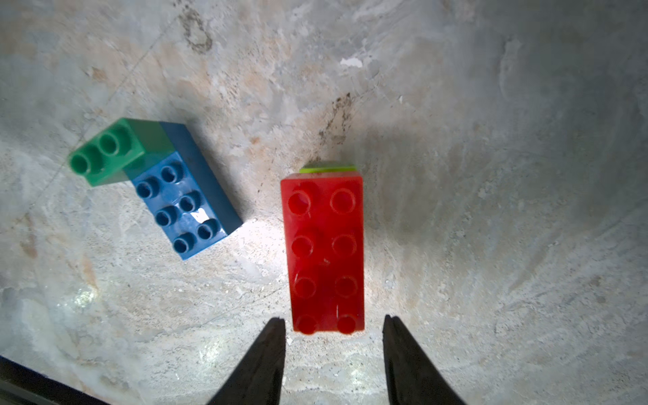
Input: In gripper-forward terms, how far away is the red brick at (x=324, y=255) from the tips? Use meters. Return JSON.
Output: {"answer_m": 0.013}
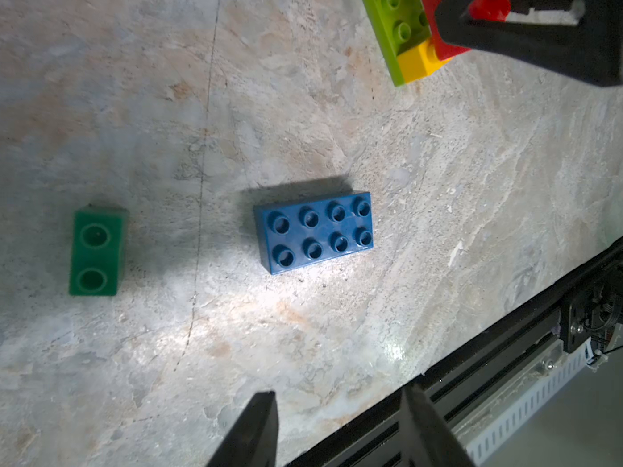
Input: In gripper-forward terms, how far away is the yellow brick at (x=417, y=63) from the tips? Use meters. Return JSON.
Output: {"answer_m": 0.126}
